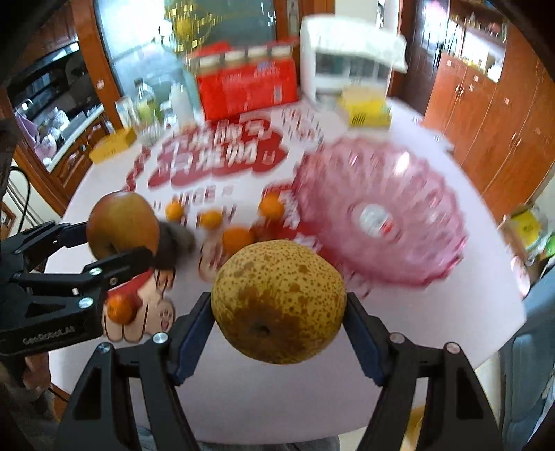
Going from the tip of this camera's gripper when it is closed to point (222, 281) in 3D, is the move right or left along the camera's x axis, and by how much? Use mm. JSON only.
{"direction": "left", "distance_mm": 26}

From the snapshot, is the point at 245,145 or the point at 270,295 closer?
the point at 270,295

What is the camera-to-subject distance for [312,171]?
0.305 meters

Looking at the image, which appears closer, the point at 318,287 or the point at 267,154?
the point at 318,287

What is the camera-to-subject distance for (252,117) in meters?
0.519

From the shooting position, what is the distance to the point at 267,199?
1.013ft

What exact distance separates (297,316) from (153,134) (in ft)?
2.144

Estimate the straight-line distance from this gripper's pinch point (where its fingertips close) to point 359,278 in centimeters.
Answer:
17.8

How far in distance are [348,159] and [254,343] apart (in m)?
0.335

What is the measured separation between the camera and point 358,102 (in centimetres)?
43.8

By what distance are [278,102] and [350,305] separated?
609mm

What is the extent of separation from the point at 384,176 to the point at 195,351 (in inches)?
14.86

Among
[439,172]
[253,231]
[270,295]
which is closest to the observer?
[270,295]

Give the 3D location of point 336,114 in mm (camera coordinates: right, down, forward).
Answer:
(165, -348, 504)

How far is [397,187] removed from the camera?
1.067ft

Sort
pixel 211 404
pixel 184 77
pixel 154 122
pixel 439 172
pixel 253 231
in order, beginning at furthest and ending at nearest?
pixel 184 77
pixel 154 122
pixel 439 172
pixel 253 231
pixel 211 404

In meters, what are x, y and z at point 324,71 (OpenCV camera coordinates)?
(0.122, -0.439, 0.418)

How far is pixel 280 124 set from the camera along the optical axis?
1.588 feet

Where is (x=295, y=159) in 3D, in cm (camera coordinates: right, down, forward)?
(3.5, -15.9, 40.3)

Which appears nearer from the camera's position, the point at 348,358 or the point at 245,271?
the point at 245,271

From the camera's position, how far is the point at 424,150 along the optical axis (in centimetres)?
42.2

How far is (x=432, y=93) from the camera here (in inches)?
50.56

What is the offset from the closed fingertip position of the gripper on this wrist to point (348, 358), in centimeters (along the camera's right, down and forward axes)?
(8.3, 10.8, 8.7)

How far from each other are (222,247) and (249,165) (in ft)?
0.609

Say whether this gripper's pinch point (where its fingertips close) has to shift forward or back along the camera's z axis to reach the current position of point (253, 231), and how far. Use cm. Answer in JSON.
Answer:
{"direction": "forward", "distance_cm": 16.0}

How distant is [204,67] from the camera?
1.251 feet

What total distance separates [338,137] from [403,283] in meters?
0.379
